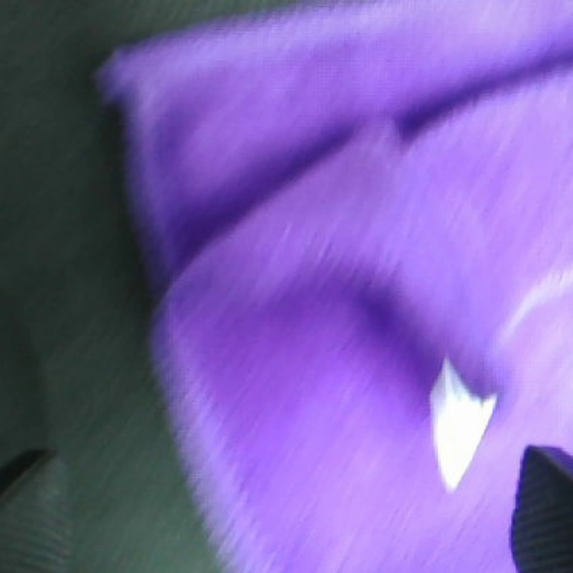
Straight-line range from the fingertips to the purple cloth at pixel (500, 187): 3.2 inches.
